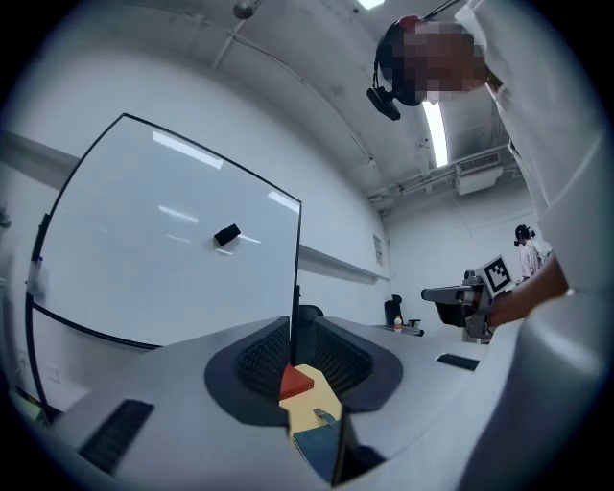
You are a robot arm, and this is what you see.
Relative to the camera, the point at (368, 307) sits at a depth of 203 cm.
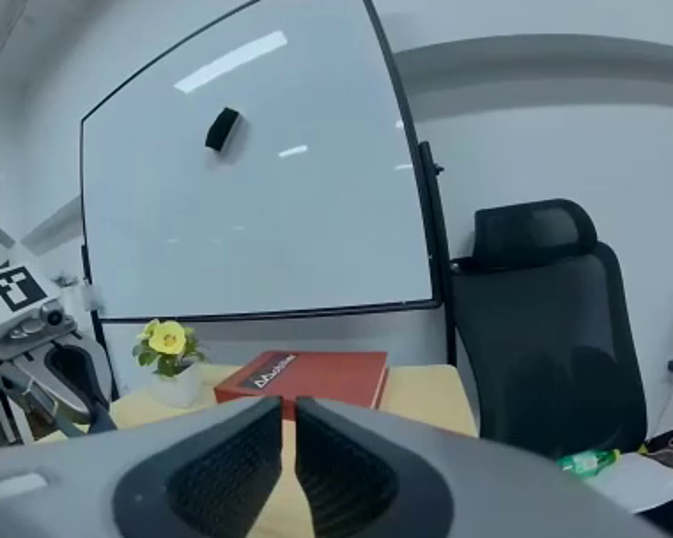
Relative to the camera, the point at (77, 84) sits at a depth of 98 cm.
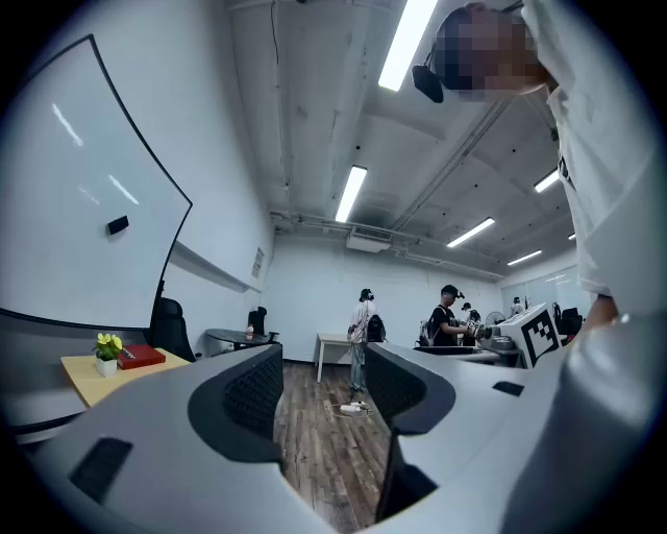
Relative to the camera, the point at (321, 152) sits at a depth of 205 cm.
